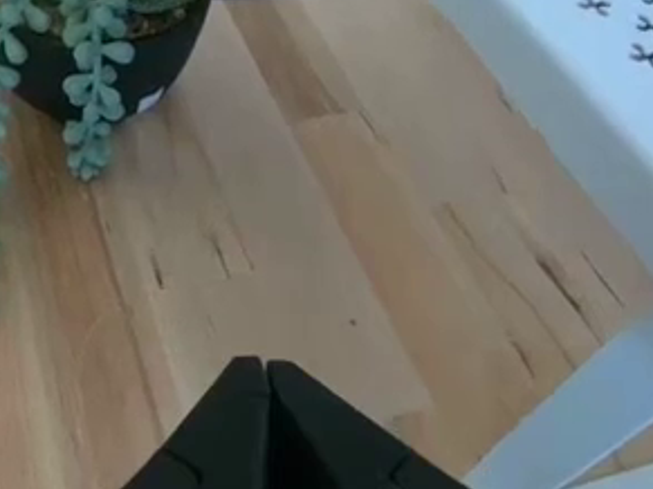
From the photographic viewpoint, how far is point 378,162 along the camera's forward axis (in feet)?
1.125

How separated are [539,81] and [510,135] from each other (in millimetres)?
243

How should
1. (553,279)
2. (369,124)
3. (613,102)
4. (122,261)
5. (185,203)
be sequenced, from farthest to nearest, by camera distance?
(369,124)
(553,279)
(185,203)
(122,261)
(613,102)

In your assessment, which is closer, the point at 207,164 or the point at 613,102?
the point at 613,102

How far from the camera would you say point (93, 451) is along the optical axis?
0.223 meters

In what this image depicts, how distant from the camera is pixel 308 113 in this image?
13.89 inches

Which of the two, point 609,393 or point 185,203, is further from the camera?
point 185,203

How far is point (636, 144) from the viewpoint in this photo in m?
0.128

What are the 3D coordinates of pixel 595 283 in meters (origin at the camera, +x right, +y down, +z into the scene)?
(0.110, 0.017, 0.329)

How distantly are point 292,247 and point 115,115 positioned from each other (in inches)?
3.44

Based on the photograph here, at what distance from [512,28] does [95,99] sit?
0.530 ft

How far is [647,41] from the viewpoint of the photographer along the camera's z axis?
0.149 metres

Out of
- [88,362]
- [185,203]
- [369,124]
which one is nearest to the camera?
[88,362]

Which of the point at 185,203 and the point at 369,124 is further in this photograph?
the point at 369,124

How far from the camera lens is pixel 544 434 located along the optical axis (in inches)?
6.16

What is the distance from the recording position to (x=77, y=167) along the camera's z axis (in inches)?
11.10

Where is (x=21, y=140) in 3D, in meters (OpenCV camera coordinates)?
(-0.130, -0.045, 0.296)

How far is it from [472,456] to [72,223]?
0.170m

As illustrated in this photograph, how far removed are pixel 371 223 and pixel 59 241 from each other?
13.0 centimetres

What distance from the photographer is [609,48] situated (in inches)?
5.68

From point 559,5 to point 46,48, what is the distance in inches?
7.10

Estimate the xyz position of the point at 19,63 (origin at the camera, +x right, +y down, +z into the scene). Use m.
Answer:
(-0.114, -0.067, 0.258)

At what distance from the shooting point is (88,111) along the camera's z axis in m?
0.257
